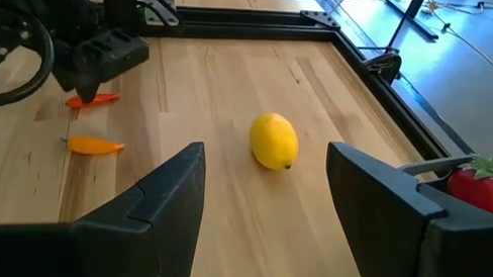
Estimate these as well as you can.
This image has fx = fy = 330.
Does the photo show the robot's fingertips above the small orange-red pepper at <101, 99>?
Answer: no
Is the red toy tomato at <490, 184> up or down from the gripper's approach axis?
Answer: down
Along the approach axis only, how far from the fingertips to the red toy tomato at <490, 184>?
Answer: 12.6 cm
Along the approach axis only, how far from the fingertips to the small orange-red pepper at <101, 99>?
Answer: 26.4 cm
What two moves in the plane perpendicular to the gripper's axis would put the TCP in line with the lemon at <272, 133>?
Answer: 2.1 cm right, 9.7 cm down
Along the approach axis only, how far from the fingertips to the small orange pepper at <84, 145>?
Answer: 19.3 cm
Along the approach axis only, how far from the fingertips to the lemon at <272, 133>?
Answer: 20.9 cm
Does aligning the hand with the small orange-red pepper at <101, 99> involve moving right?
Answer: no
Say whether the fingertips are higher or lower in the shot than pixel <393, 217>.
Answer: higher
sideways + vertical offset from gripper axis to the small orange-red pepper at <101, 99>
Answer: 17.5 cm left, 8.0 cm down
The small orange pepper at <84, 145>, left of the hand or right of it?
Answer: left
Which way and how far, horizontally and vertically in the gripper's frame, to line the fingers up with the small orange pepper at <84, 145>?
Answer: 16.8 cm left, 10.2 cm down
